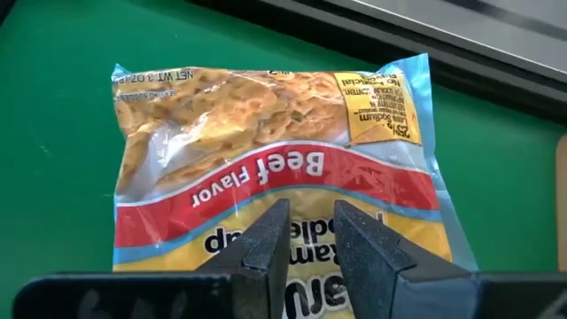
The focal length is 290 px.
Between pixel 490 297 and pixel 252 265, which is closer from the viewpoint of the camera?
pixel 490 297

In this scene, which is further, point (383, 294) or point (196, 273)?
point (383, 294)

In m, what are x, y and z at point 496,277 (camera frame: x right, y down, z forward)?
(0.027, 0.015, 0.036)

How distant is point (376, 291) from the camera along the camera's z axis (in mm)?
68

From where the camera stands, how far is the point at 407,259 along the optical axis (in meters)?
0.063

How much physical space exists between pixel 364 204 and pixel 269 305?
0.068 meters

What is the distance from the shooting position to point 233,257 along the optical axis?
6.4cm

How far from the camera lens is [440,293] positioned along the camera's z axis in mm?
45

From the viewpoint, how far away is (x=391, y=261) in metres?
0.062

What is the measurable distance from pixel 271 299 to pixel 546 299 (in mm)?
48

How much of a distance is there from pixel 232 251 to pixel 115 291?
32mm

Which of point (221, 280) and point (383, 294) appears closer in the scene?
point (221, 280)

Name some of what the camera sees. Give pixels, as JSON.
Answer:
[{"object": "beef-flavour noodle packet", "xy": [275, 168]}]

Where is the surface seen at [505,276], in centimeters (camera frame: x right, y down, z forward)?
(2.8, 1.4, 3.6)

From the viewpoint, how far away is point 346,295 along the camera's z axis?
0.348 feet

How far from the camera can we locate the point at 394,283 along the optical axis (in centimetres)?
6.0

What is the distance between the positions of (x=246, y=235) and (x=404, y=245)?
40 millimetres

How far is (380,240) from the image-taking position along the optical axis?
2.84 inches
